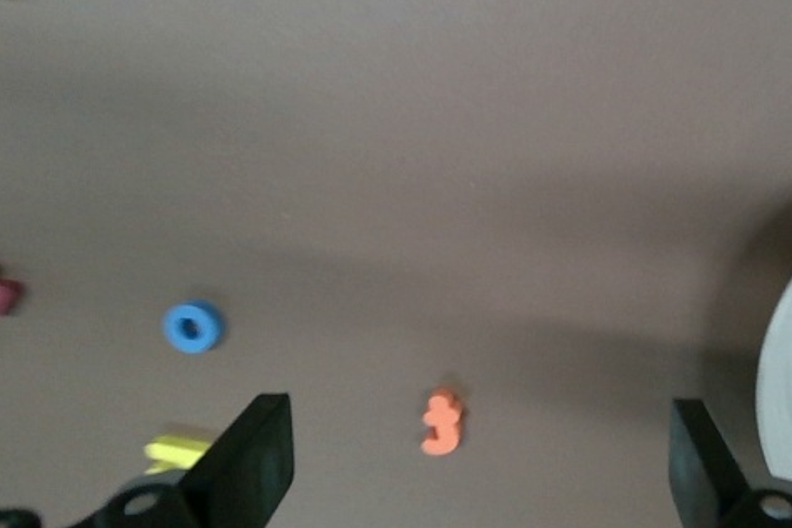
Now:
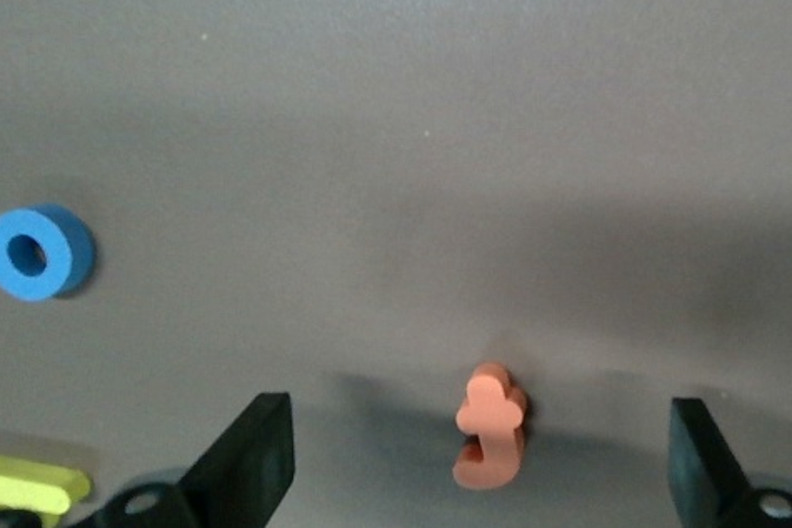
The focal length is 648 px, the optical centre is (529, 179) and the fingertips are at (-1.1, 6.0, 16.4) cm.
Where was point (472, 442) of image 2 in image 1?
[432, 430]
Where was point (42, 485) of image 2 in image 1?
[191, 451]
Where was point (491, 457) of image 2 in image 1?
[442, 437]
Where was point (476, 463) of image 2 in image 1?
[434, 441]
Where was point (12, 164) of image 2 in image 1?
[174, 278]
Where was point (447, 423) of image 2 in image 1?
[419, 419]
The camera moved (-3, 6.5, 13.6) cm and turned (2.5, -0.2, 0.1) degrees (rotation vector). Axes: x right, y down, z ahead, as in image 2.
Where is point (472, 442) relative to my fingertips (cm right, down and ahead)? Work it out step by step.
Same point in image 1: (432, 430)
Lens distortion: small
Corrected for the turn = (432, 430) rotated by (-2.5, 0.2, -0.1) degrees = (433, 463)
Shift in x = 433 - 472 = -39 px
Pixels from centre = 433 - 529 = -96 px
Depth = (focal length · move right - pixels from centre · move ahead) / shift = (648 · (-3) - (-96) · 13.6) / (-39) = (-1944 - (-1305.6)) / (-39) = -638.4 / (-39) = 16.4 cm
Right of the camera = (x - centre x) · depth / focal length = (472 - 529) · 16.4 / 648 = -1.4 cm
Down from the camera = (y - centre y) · depth / focal length = (442 - 179) · 16.4 / 648 = 6.7 cm
Offset = (right, down, depth) - fingertips = (-1.4, 6.7, 16.4) - (-1.1, 6.0, 16.4) = (-0.3, 0.7, 0.0) cm
Would the fingertips close on that exact spot? yes
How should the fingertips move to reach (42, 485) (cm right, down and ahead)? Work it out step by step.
Same point in image 1: (191, 451)
Lens distortion: small
Corrected for the turn = (191, 451) rotated by (-2.5, 0.2, -0.1) degrees = (188, 485)
Shift in x = 188 - 42 = 146 px
Pixels from centre = 188 - 529 = -341 px
Depth = (focal length · move right - pixels from centre · move ahead) / shift = (648 · (-3) - (-341) · 13.6) / 146 = (-1944 - (-4637.6)) / 146 = 2693.6 / 146 = 18.4 cm
Right of the camera ≈ -14.0 cm
Down from the camera ≈ 8.9 cm
Offset = (right, down, depth) - fingertips = (-14.0, 8.9, 18.4) - (-1.1, 6.0, 16.4) = (-12.9, 2.9, 2.0) cm
Would the fingertips close on that exact spot? no
